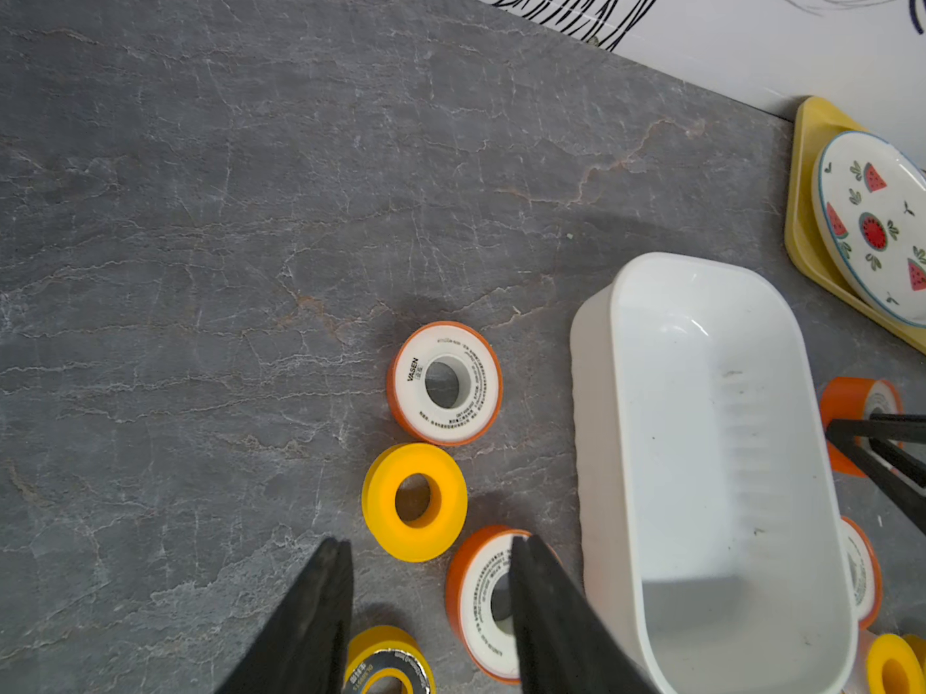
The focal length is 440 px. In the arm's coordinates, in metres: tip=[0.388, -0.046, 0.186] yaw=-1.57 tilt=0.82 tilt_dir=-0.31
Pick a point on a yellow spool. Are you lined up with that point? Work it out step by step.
Yellow spool: pixel (418, 539)
Spot straight below the gripper: (335, 490)
Gap right in the picture: about 0.044 m
Gap up in the picture: about -0.023 m
Picture right, in the arm's axes = (cos(yaw), sin(yaw)) = (cos(-1.57), sin(-1.57)) = (0.001, -1.000)
Picture up, in the arm's axes = (-sin(yaw), cos(yaw)) = (1.000, 0.001)
Move = gap right * picture right + gap up * picture up = 0.044 * (0.001, -1.000) + (-0.023) * (1.000, 0.001) = (-0.023, -0.044) m
New position = tip + move = (0.388, -0.046) + (-0.023, -0.044) = (0.365, -0.090) m
Distance to move = sqrt((-0.023)^2 + (-0.044)^2) = 0.050 m
Lined up (within 0.02 m)? 0.050 >= 0.02, so no
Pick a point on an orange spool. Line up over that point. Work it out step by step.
Orange spool: pixel (855, 397)
Spot straight below the gripper: (335, 490)
Gap right in the picture: about 0.358 m
Gap up in the picture: about 0.055 m
Picture right, in the arm's axes = (cos(yaw), sin(yaw)) = (cos(-1.57), sin(-1.57)) = (0.001, -1.000)
Picture up, in the arm's axes = (-sin(yaw), cos(yaw)) = (1.000, 0.001)
Move = gap right * picture right + gap up * picture up = 0.358 * (0.001, -1.000) + 0.055 * (1.000, 0.001) = (0.055, -0.358) m
New position = tip + move = (0.388, -0.046) + (0.055, -0.358) = (0.443, -0.404) m
Distance to move = sqrt(0.055^2 + (-0.358)^2) = 0.362 m
Already lined up (within 0.02 m)? 0.362 >= 0.02, so no
